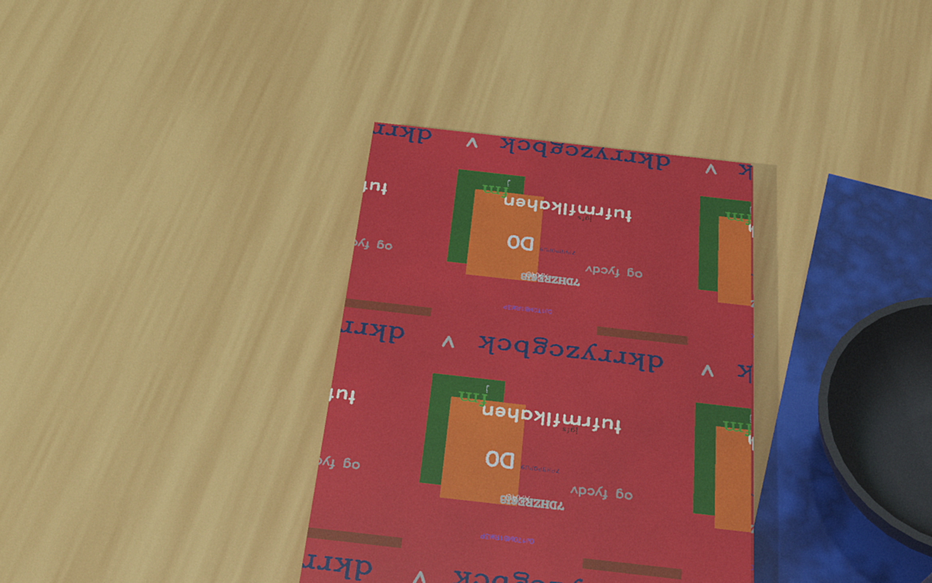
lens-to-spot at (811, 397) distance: 60.0 centimetres
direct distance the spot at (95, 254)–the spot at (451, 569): 17.6 centimetres
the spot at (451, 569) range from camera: 54.5 centimetres
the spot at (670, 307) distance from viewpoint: 60.7 centimetres
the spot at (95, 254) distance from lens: 61.8 centimetres
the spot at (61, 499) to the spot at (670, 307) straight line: 21.4 centimetres
